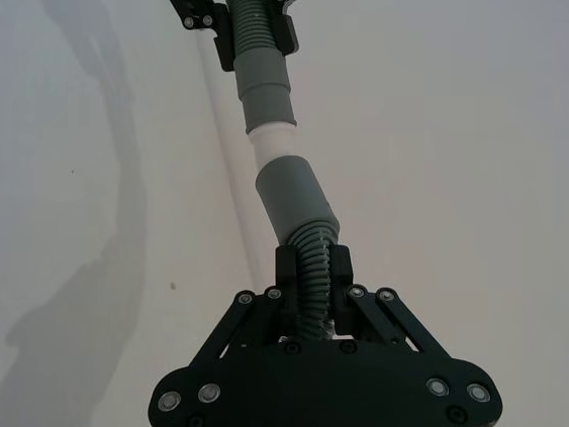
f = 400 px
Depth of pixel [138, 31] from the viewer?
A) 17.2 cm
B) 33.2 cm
B
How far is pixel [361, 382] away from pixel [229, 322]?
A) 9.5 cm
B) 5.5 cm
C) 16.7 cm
B
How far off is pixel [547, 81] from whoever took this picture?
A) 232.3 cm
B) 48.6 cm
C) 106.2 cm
B
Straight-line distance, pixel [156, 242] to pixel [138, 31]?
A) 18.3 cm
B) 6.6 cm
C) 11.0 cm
A
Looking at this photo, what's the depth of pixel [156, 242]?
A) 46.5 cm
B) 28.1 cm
B
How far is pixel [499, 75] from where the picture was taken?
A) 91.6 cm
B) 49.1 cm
B
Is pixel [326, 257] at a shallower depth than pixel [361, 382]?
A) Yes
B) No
B
